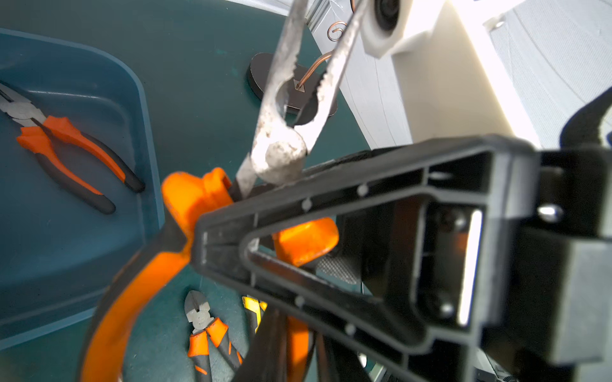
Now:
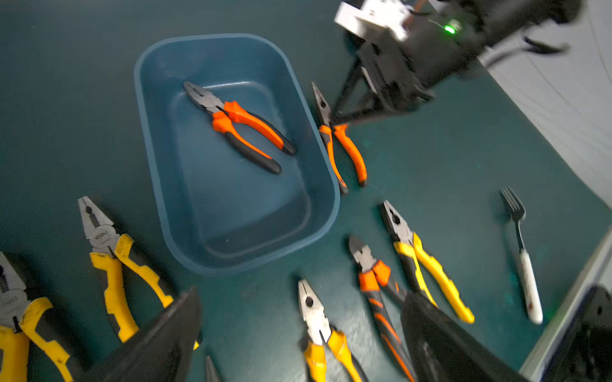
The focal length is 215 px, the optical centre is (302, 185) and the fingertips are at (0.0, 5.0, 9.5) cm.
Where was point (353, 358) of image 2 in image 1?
out of view
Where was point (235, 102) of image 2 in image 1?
[64, 119]
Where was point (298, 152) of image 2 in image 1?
[145, 189]
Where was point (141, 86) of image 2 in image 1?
out of view
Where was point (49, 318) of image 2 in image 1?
out of view
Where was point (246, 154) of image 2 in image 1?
[63, 185]
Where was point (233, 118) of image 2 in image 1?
[56, 138]
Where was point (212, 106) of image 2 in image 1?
[25, 117]
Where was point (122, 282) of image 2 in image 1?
out of view
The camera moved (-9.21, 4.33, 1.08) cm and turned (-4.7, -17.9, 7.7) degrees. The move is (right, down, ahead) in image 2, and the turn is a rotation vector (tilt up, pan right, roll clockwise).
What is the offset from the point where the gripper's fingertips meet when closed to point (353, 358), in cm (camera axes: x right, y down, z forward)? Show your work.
Same point in image 1: out of view, so can't triangulate
Estimated depth ≈ 22.7 cm
Right of the camera ≈ 5.4 cm
Down from the camera ≈ 17.2 cm
From the fingertips = (right, down, depth) - fingertips = (5.4, 17.2, 22.7) - (0.0, 5.0, 9.5) = (5.4, 12.2, 13.2) cm
Between the fingers? no
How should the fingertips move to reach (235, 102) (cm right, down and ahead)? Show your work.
Same point in image 1: (64, 119)
Lens distortion: small
With the camera's turn undone = (64, 119) rotated by (4.7, 17.9, -7.7) degrees = (169, 139)
Parallax in x = 169 - 235 = -66 px
Pixels from centre = 169 - 302 = -133 px
Depth = (focal length × move right - pixels from centre × move ahead) / parallax = (215 × (-9.21) - (-133) × 1.08) / (-66) = (-1980.15 - (-143.64)) / (-66) = -1836.51 / (-66) = 27.8 cm
Right of the camera ≈ -8.7 cm
Down from the camera ≈ -10.0 cm
From the fingertips = (right, down, depth) - fingertips = (-8.7, -10.0, 27.8) - (0.0, 5.0, 9.5) = (-8.7, -15.0, 18.3) cm
Between the fingers? no
